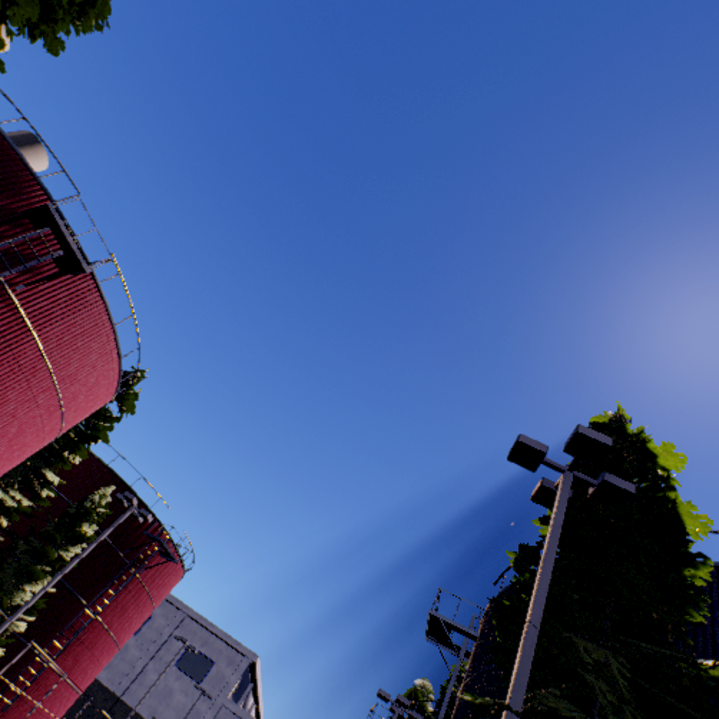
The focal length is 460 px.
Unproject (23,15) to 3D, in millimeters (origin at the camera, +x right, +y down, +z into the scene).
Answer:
(-10845, -11064, 15321)

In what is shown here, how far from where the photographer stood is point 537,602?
7.30 m

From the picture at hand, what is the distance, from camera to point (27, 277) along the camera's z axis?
657 inches

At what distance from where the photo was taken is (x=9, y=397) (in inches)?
677

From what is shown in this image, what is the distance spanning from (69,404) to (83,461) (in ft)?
40.3

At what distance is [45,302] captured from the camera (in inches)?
681

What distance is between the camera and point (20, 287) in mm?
16487

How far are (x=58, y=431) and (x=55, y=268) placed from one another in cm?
839

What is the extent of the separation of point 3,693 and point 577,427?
32672mm

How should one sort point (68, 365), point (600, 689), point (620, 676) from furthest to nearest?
point (68, 365) → point (620, 676) → point (600, 689)

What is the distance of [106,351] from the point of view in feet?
67.2

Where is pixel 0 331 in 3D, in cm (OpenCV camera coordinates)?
(-1257, -91, 1619)

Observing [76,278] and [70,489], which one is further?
[70,489]

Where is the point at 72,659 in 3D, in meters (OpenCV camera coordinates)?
(-17.47, 18.37, 27.34)

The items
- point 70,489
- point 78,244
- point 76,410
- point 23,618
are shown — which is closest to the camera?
point 78,244

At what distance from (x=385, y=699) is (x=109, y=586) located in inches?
738

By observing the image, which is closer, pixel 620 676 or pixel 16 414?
pixel 620 676

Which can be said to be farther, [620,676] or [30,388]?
[30,388]

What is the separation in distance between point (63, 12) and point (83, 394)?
14.3 m

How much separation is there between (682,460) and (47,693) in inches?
1265

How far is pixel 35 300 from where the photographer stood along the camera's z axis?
1697cm

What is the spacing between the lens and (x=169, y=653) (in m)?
53.1

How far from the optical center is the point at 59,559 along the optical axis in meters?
25.0
